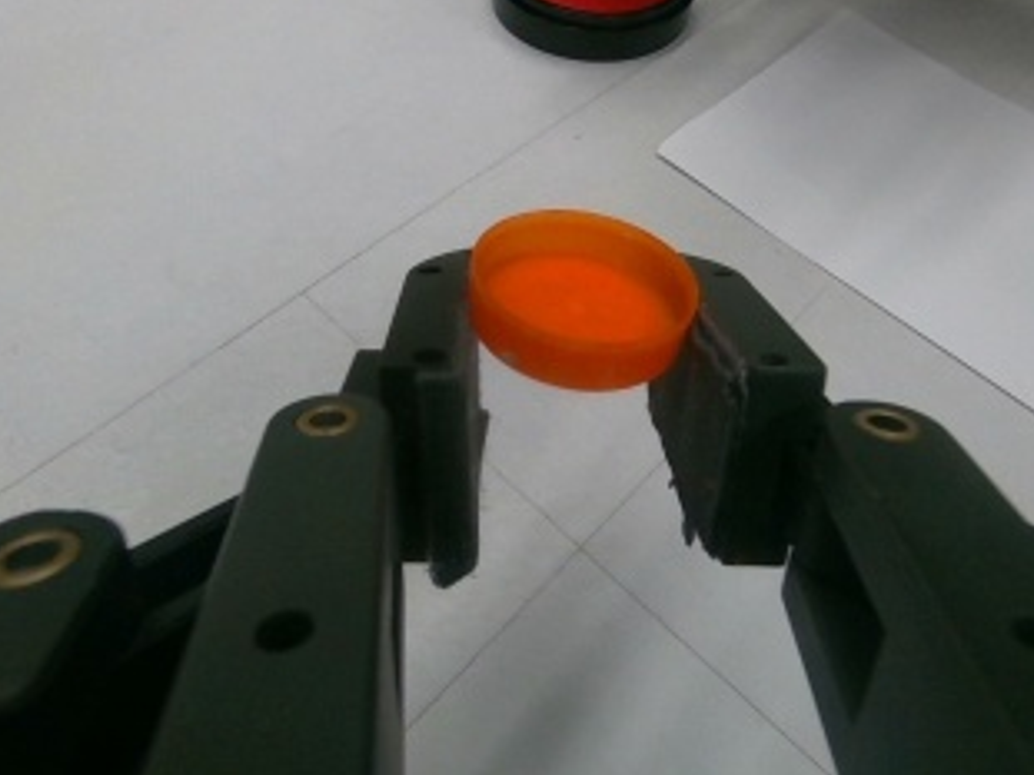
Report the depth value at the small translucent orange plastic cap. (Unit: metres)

Approximately 0.107 meters.

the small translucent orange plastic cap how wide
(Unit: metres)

Best guess: 0.032 meters.

